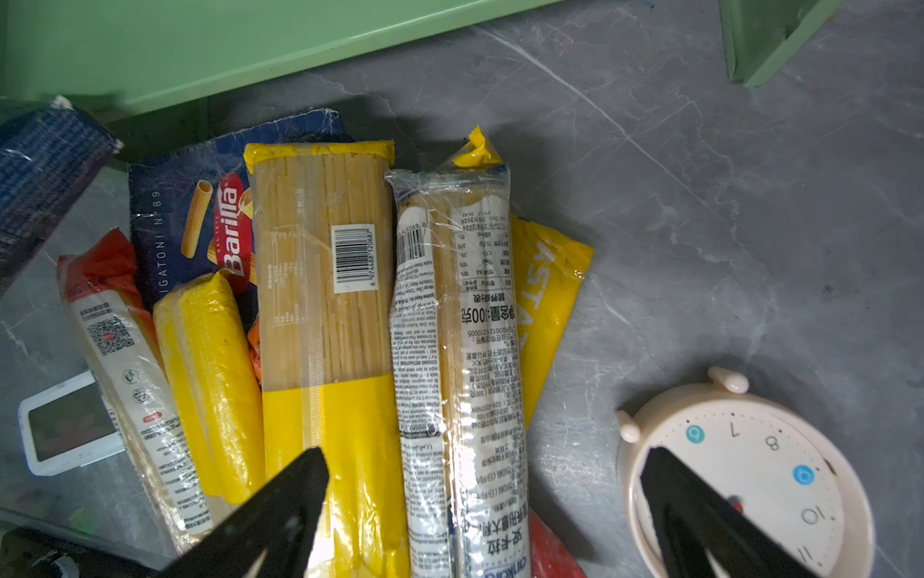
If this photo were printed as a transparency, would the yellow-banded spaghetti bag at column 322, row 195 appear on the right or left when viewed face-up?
left
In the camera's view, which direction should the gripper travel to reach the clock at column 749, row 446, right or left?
right
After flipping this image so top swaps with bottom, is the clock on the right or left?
right
